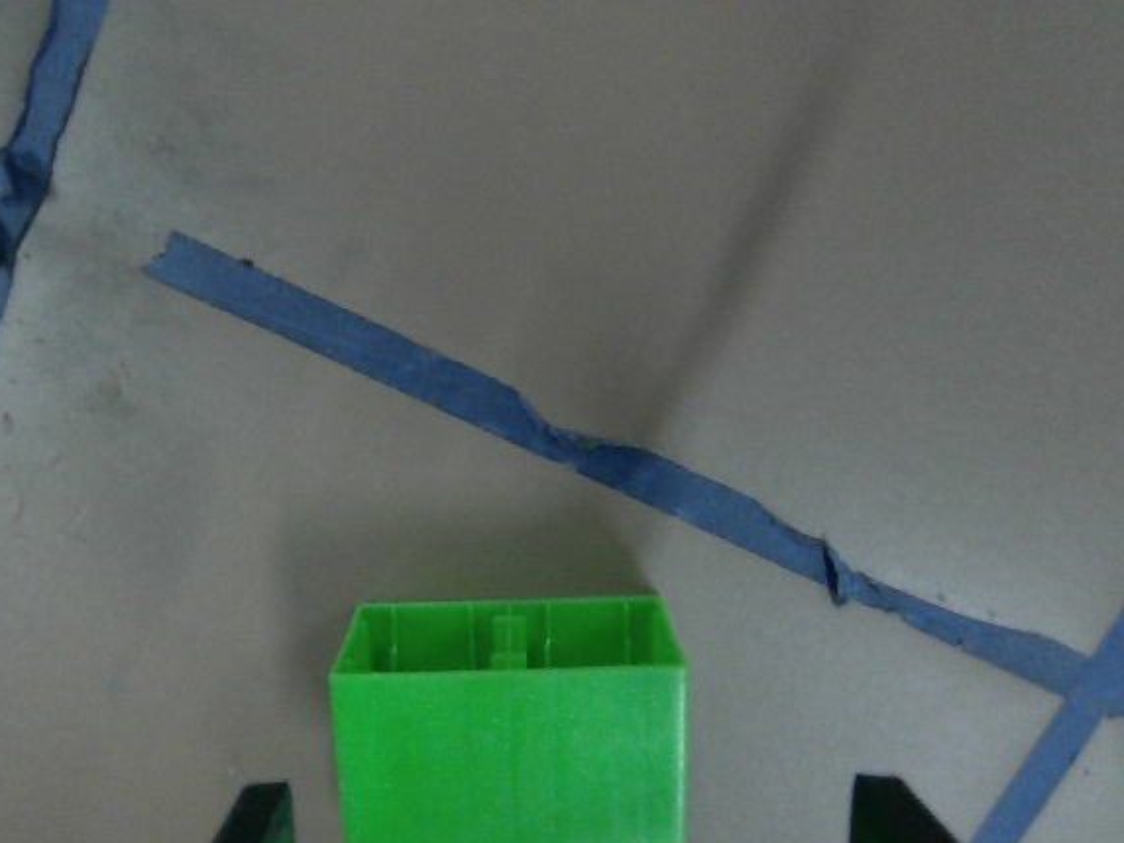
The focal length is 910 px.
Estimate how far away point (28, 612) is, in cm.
19.2
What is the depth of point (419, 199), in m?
0.171
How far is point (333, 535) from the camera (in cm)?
18.7
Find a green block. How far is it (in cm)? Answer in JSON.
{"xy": [519, 726], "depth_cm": 16.2}
